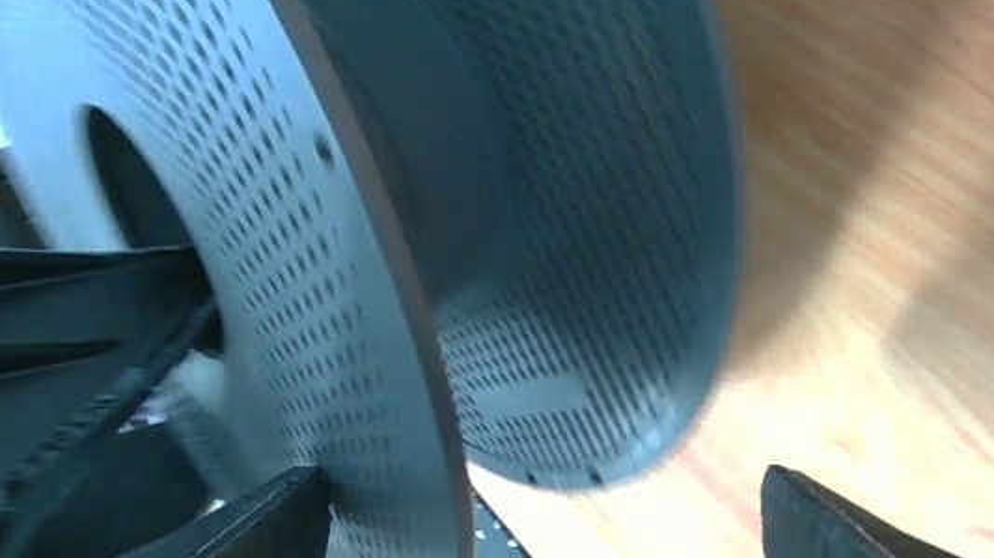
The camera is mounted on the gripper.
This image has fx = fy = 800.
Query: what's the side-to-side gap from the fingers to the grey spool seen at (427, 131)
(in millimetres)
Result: 16 mm left
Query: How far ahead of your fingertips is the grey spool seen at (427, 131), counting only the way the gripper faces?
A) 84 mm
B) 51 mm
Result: B) 51 mm
